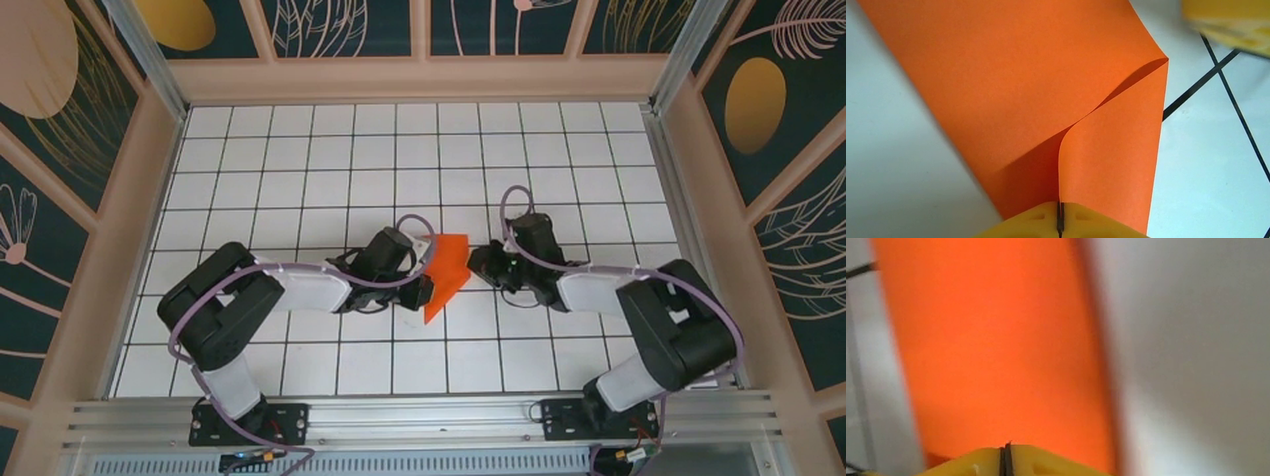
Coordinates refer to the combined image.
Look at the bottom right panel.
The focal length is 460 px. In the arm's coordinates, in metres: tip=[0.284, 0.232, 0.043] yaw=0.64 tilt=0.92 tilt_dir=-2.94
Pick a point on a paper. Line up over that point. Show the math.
Paper: at (986, 285)
Where the gripper would land: (1103, 429)
Gap right in the image ~ -0.041 m
Gap up in the image ~ 0.034 m
Image right, in the arm's axes = (cos(yaw), sin(yaw)) = (cos(0.64), sin(0.64)) = (0.802, 0.597)
Image up, in the arm's axes = (-sin(yaw), cos(yaw)) = (-0.597, 0.802)
Move = gap right * image right + gap up * image up = -0.041 * (0.802, 0.597) + 0.034 * (-0.597, 0.802) = (-0.053, 0.003) m
New position = tip + move = (0.284, 0.232) + (-0.053, 0.003) = (0.231, 0.235) m
Length of the move = sqrt((-0.053)**2 + 0.003**2) = 0.053 m
Lined up to begin with (within 0.02 m)? 0.053 >= 0.02, so no
